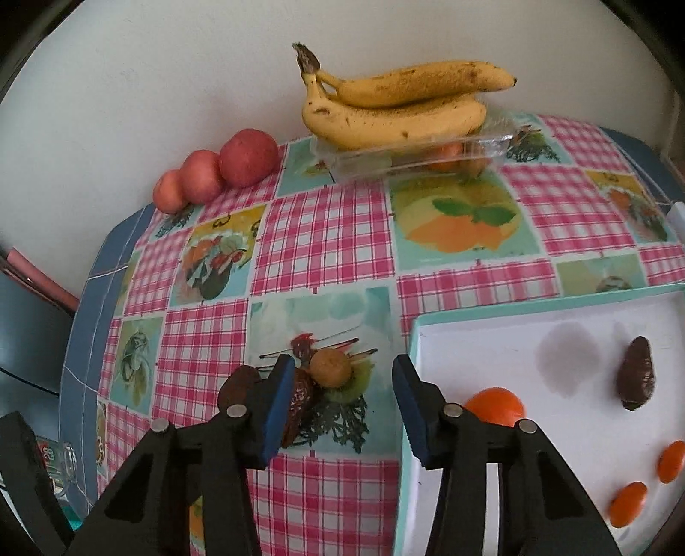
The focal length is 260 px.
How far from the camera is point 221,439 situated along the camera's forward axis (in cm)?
6.1

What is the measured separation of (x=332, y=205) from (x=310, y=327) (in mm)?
123

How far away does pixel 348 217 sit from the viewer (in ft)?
0.745

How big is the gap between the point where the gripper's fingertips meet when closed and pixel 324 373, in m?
0.032

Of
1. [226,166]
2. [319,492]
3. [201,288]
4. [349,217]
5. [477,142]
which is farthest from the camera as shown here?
[226,166]

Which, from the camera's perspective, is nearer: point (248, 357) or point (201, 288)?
point (248, 357)

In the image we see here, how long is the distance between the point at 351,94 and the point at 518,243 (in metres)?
0.192

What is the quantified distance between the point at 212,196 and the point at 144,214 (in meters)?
0.250

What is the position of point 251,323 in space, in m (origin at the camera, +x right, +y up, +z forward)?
(-0.075, -0.025, 0.210)

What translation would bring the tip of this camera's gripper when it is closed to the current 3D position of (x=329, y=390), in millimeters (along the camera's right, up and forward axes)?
(-9, -30, 42)

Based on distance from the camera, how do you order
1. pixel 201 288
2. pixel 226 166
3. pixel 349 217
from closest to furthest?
pixel 349 217 → pixel 201 288 → pixel 226 166

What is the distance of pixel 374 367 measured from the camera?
169 millimetres

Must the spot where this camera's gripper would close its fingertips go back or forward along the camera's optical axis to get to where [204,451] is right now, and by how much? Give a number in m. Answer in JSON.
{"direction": "back", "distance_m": 0.074}

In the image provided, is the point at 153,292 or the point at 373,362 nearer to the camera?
the point at 373,362

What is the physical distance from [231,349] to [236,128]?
1.061 ft

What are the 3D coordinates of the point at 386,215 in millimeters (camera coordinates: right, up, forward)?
(39, 68, 217)

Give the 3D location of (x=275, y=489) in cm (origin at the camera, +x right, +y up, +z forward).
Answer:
(-4.7, -14.0, 14.6)

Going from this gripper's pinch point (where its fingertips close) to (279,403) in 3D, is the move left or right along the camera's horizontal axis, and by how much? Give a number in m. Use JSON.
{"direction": "left", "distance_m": 0.023}

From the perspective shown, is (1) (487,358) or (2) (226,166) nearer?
(1) (487,358)

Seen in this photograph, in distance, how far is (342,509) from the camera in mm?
130

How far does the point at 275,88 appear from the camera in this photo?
264 millimetres

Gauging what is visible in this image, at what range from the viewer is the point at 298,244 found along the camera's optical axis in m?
0.229

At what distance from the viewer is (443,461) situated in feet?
0.209

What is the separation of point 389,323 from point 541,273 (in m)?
0.121

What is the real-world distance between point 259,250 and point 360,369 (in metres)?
0.148

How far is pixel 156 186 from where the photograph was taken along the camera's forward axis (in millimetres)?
318

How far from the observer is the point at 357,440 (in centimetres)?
15.0
